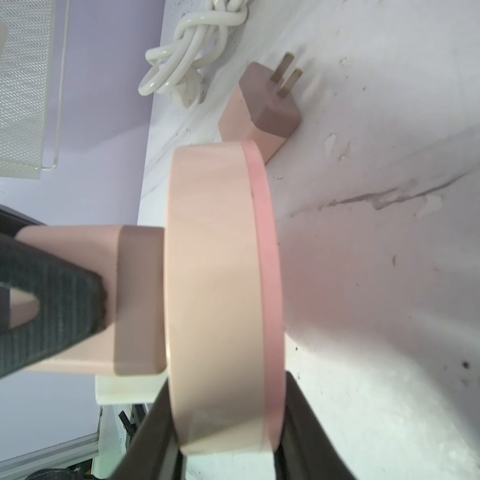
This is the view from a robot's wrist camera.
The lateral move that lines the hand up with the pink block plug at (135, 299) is 1.2 inches left.
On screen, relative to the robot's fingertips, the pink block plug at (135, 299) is higher.
